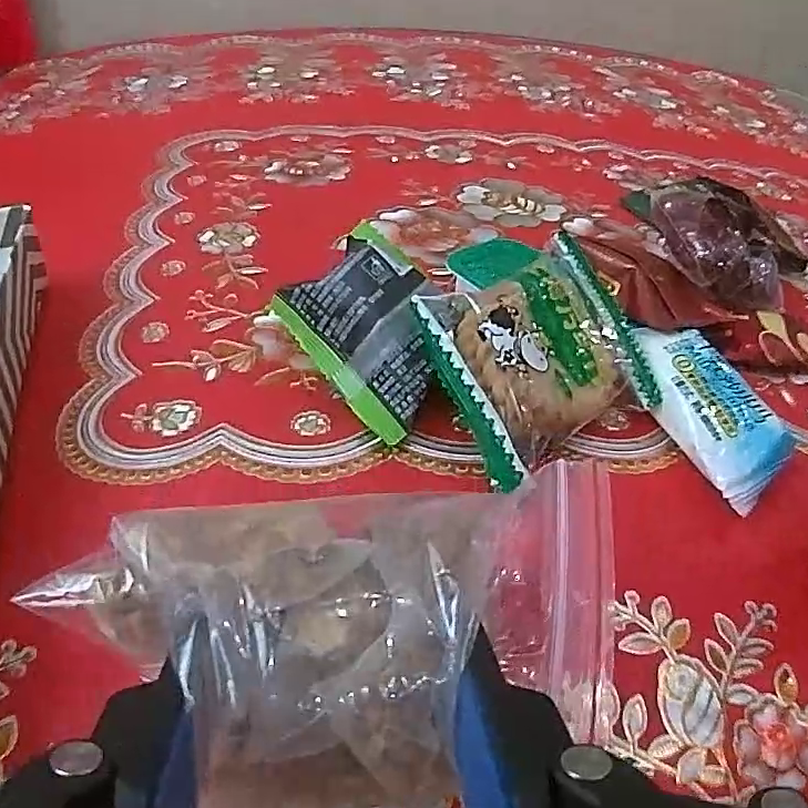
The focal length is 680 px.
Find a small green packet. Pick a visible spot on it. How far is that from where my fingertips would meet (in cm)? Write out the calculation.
Where the fingertips would meet: pixel (325, 640), depth ~ 13.1 cm
Small green packet: pixel (356, 328), depth ~ 20.5 cm
Forward = object depth - fingertip depth = 20.5 - 13.1 = 7.4 cm
Right of the fingertips ~ 0.9 cm
Down from the fingertips ~ -7.6 cm
Total distance = sqrt(forward**2 + right**2 + down**2) = sqrt(7.4**2 + 0.9**2 + (-7.6)**2) = 10.6 cm
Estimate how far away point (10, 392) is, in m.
0.207
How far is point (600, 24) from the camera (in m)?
0.580
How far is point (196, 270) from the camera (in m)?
0.272
